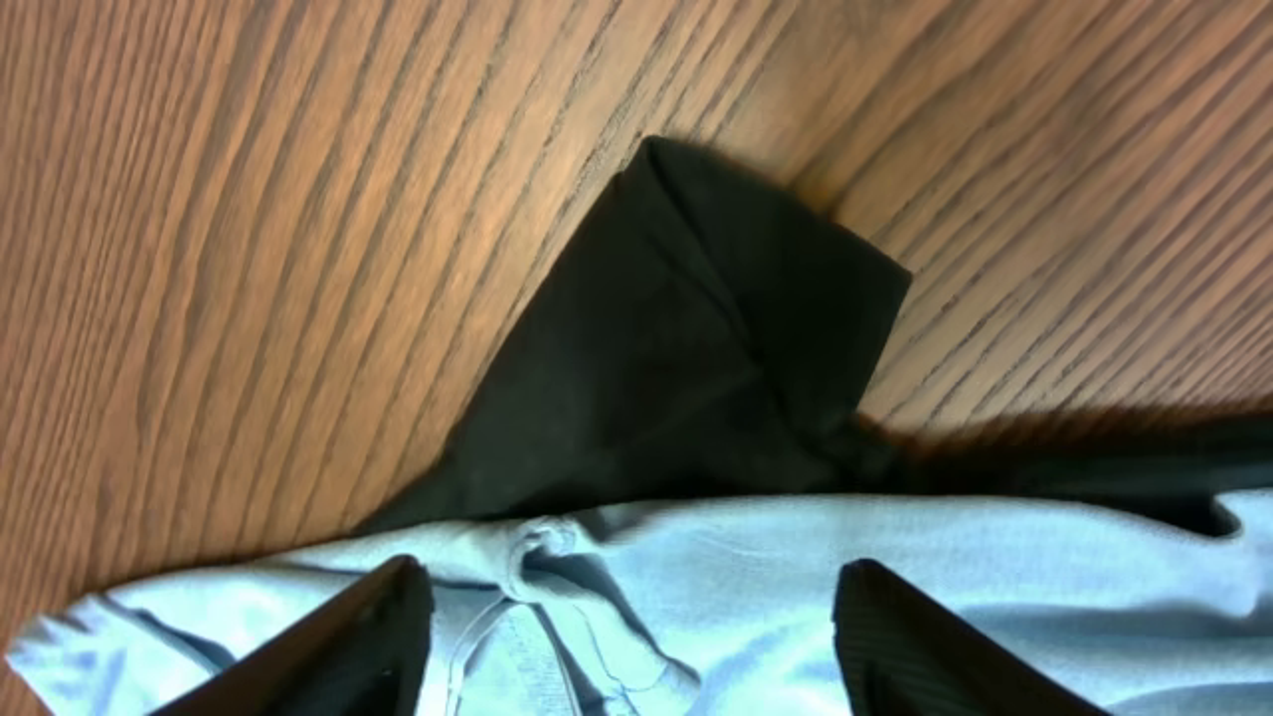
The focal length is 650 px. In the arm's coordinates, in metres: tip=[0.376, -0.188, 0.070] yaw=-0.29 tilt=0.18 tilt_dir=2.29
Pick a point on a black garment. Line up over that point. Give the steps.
Black garment: at (673, 384)
Going straight down, the gripper lands at: (677, 397)
Gap right in the image ≈ -0.002 m
Gap up in the image ≈ 0.004 m
Image right, in the arm's axes = (cos(yaw), sin(yaw)) = (cos(-0.29), sin(-0.29)) = (0.958, -0.286)
Image up, in the arm's axes = (-sin(yaw), cos(yaw)) = (0.286, 0.958)
Move = gap right × image right + gap up × image up = -0.002 × (0.958, -0.286) + 0.004 × (0.286, 0.958) = (-0.001, 0.004) m
New position = tip + move = (0.376, -0.188) + (-0.001, 0.004) = (0.375, -0.184) m
Distance to move = √((-0.001)² + 0.004²) = 0.004 m
Lined up before the move (within 0.02 m)? 0.004 < 0.02, so yes
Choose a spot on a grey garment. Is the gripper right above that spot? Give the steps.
Grey garment: at (643, 607)
Going straight down, the gripper lands at: (677, 397)
Gap right in the image ≈ -0.008 m
Gap up in the image ≈ -0.060 m
Image right, in the arm's axes = (cos(yaw), sin(yaw)) = (cos(-0.29), sin(-0.29)) = (0.958, -0.286)
Image up, in the arm's axes = (-sin(yaw), cos(yaw)) = (0.286, 0.958)
Move = gap right × image right + gap up × image up = -0.008 × (0.958, -0.286) + (-0.060) × (0.286, 0.958) = (-0.025, -0.055) m
New position = tip + move = (0.376, -0.188) + (-0.025, -0.055) = (0.351, -0.243) m
Distance to move = √((-0.025)² + (-0.055)²) = 0.060 m
Lined up (within 0.02 m)? 0.060 ≥ 0.02, so no
